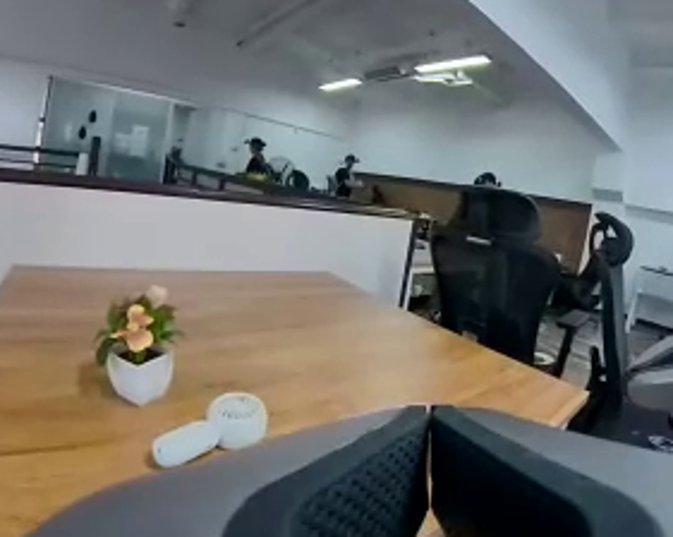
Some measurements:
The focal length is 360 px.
camera depth of the point at (645,267): 306 cm
distance camera to the point at (391,171): 562 cm
the point at (314,34) z distance from camera: 503 cm
sensor-to-point at (578,87) distance: 234 cm
the point at (106,411) depth value: 45 cm
